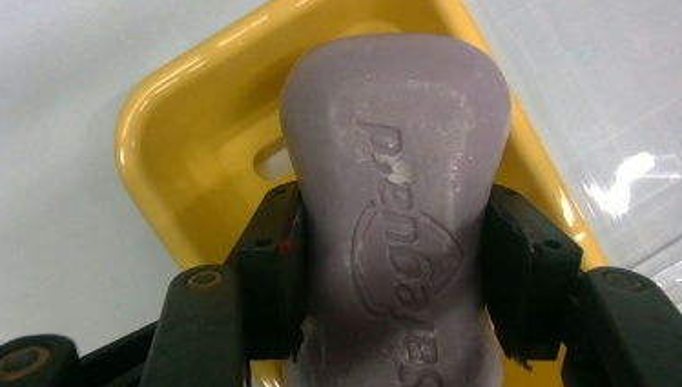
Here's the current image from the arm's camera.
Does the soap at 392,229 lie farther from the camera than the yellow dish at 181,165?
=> No
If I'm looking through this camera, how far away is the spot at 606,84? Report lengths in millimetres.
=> 129 mm
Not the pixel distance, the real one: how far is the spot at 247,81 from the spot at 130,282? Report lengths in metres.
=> 0.078 m
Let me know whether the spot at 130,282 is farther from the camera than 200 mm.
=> No
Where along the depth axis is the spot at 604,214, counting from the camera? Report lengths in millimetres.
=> 132 mm
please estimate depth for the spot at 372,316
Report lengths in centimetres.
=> 7.1 cm
